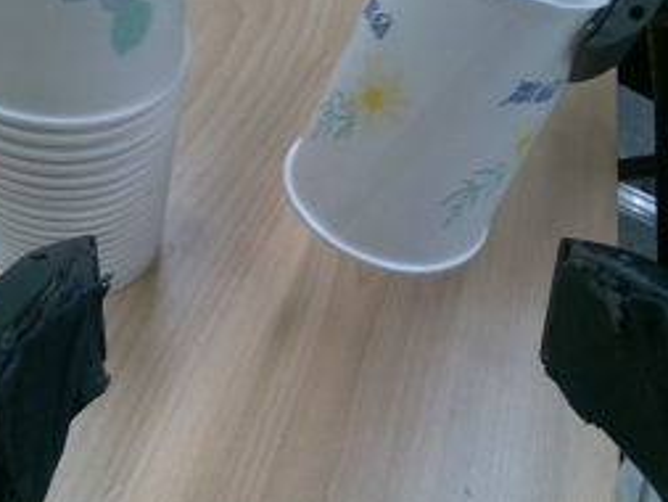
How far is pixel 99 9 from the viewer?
121mm

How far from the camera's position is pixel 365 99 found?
0.156 meters

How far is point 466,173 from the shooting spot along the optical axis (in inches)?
6.26

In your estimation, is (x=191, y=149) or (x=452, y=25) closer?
(x=452, y=25)

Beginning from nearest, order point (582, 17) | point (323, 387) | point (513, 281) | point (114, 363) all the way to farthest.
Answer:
point (582, 17), point (114, 363), point (323, 387), point (513, 281)

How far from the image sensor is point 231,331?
0.226m

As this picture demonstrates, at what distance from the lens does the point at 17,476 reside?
66 mm

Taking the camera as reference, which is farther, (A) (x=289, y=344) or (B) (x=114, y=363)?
(A) (x=289, y=344)

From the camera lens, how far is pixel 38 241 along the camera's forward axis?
0.578ft

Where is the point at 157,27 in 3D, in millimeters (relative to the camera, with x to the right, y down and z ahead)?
(-44, -55, 137)

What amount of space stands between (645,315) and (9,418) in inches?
3.30

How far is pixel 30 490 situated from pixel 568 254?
0.287 ft

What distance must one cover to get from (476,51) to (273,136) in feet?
0.553

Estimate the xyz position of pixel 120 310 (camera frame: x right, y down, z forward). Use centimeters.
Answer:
(-8.3, 2.3, 21.5)

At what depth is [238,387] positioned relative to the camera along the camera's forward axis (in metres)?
0.214

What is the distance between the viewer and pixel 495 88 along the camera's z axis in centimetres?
14.2

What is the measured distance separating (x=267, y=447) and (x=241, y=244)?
8.8 centimetres

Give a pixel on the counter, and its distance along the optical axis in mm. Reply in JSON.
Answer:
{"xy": [275, 408], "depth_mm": 215}
